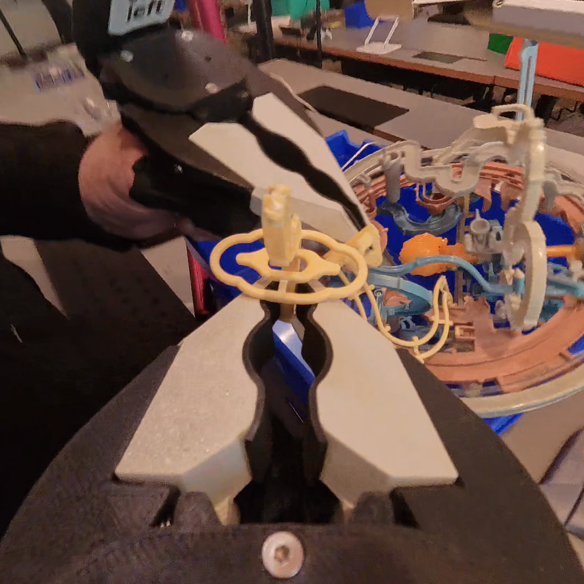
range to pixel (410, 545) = 5cm
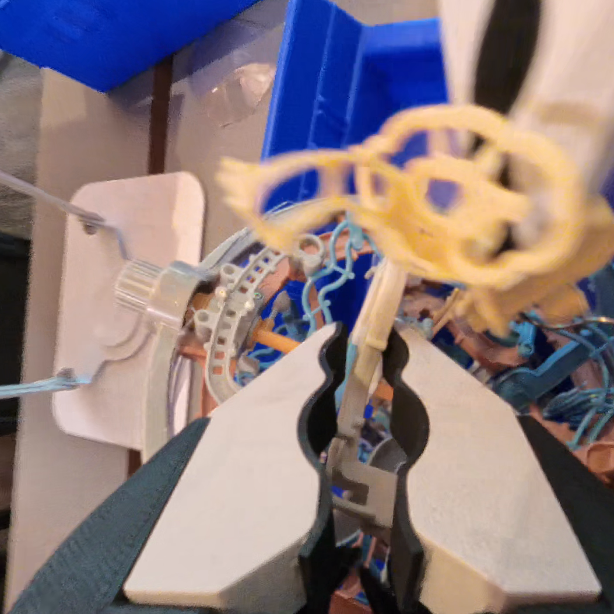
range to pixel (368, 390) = 12cm
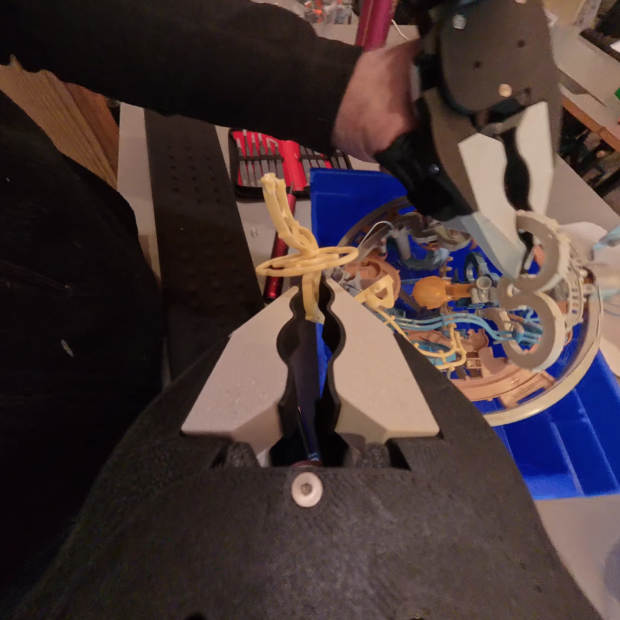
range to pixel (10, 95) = 55cm
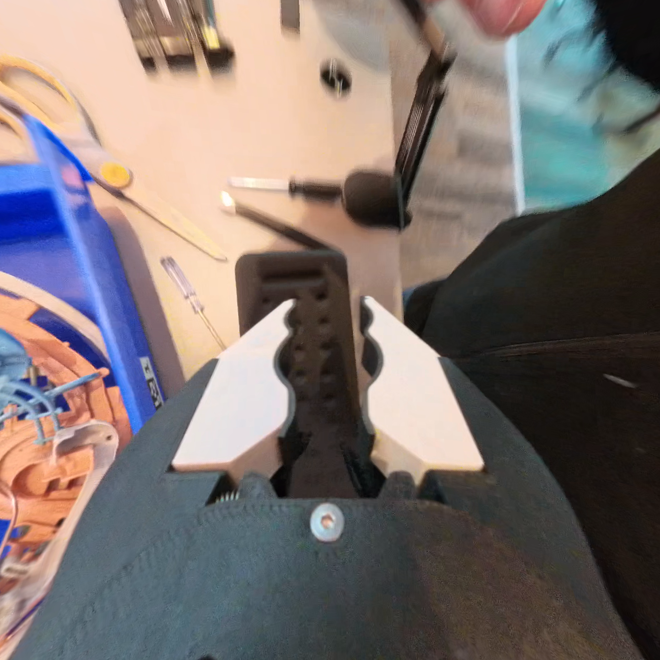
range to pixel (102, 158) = 21cm
